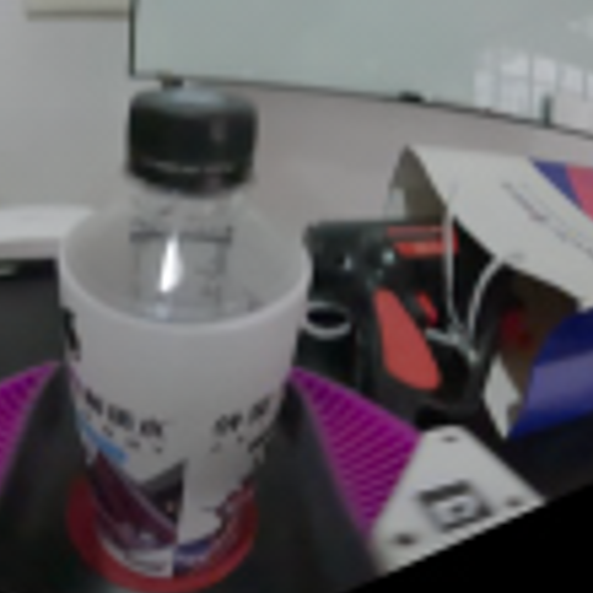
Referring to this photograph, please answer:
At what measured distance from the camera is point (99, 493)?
5.59 inches

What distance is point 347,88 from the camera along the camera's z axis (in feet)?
2.121

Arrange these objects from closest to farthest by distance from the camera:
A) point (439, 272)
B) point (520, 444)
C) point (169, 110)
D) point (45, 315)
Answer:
point (169, 110) → point (520, 444) → point (45, 315) → point (439, 272)

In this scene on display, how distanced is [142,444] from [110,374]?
0.024 metres

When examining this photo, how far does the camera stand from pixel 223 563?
19.2cm

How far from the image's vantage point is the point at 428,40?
0.626 meters

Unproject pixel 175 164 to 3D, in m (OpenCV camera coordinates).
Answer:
(-0.024, -0.027, 0.091)

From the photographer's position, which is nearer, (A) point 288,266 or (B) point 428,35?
(A) point 288,266

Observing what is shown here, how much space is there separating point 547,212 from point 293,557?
14.18 inches

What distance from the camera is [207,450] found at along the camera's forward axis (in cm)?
12.1

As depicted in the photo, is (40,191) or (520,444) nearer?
(520,444)

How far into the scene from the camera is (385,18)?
0.604 metres

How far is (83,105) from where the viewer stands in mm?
997

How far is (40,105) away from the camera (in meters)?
0.977

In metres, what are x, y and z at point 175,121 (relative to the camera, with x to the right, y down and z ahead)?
(-0.024, -0.035, 0.087)

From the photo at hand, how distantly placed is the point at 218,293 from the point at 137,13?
62.8 cm

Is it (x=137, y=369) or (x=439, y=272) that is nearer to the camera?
(x=137, y=369)

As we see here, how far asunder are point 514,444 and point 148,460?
260mm

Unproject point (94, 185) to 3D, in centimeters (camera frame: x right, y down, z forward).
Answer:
(-52.0, -27.9, 111.7)

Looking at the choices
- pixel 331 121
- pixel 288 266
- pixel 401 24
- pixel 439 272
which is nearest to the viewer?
pixel 288 266

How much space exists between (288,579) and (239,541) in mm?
32

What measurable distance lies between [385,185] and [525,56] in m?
0.592

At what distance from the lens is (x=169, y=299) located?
0.096m
